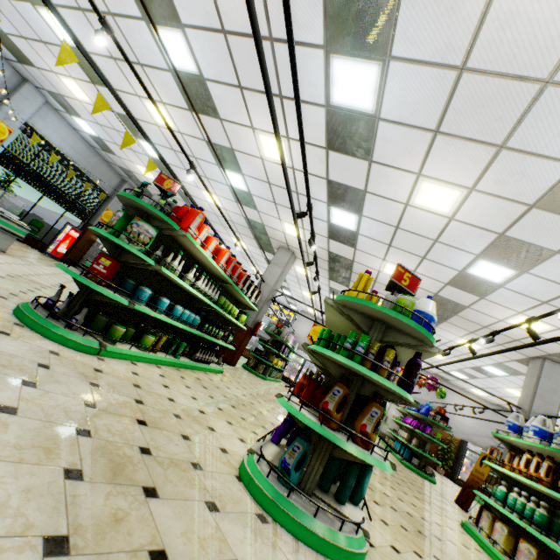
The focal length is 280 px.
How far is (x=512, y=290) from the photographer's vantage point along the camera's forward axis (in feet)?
21.4

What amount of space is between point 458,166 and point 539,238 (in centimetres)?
204

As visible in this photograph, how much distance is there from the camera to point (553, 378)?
8344 millimetres

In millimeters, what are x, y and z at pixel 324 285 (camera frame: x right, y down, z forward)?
(2075, 267, 13148)

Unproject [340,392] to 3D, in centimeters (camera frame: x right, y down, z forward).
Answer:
(56, 103, 256)

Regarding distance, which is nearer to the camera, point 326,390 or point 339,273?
point 326,390

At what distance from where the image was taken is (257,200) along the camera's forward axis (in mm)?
8969

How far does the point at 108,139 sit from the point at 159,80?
5.95 m

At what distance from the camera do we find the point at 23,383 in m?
2.02

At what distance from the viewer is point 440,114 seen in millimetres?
3902

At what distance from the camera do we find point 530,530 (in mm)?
4020

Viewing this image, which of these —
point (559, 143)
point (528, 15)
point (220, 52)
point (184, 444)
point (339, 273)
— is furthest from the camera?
point (339, 273)

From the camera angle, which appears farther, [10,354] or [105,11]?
[105,11]

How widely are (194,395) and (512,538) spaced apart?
220 inches

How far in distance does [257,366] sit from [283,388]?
211 cm

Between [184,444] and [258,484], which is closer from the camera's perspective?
[258,484]

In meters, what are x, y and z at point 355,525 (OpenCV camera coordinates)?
(0.67, 2.17, 2.48)

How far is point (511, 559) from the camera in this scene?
443 cm

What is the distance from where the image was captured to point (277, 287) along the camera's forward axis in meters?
11.3

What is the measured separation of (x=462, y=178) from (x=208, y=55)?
16.0 ft

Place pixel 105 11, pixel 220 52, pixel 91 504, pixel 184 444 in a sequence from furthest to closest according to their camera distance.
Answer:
1. pixel 105 11
2. pixel 220 52
3. pixel 184 444
4. pixel 91 504

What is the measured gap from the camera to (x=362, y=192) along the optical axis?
611 cm

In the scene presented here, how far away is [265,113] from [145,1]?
2.53 metres
